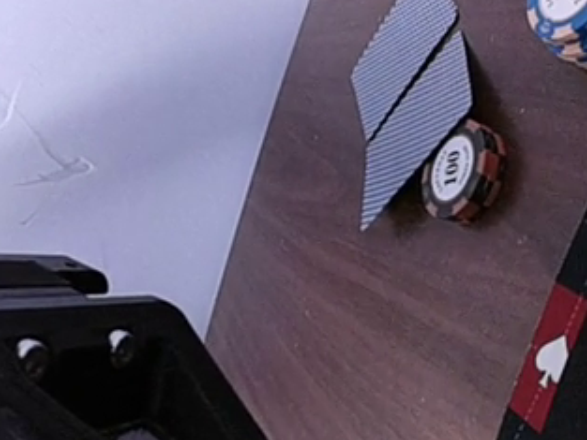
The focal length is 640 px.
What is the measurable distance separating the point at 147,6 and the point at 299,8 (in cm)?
13.3

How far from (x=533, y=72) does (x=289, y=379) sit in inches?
8.51

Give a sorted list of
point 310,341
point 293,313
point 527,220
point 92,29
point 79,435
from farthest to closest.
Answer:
1. point 92,29
2. point 293,313
3. point 310,341
4. point 527,220
5. point 79,435

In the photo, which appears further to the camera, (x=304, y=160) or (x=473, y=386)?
(x=304, y=160)

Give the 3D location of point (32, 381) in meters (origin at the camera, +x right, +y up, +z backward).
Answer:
(-0.038, -0.023, -0.085)

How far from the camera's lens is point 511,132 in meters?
0.224

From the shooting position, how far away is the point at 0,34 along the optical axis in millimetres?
482

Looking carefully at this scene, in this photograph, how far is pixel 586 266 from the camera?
17.2 cm

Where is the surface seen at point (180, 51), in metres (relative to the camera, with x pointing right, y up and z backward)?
(-0.096, 0.143, -0.524)

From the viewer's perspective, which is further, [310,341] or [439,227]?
[310,341]

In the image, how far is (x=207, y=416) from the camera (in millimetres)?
106

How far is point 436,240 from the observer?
0.253 meters

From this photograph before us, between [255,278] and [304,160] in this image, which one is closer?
[304,160]

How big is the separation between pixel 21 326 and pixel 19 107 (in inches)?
18.25

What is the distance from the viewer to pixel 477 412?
0.666 feet

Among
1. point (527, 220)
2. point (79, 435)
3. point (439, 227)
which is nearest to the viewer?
point (79, 435)

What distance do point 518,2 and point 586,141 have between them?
0.265 feet

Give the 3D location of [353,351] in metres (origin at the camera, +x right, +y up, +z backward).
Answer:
(0.028, -0.061, -0.293)

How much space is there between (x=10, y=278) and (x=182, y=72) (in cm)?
43.4

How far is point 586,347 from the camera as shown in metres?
0.164

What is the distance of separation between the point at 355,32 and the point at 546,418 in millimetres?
282

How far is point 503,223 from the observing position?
0.709 feet

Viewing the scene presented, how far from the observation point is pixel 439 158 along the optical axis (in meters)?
0.246
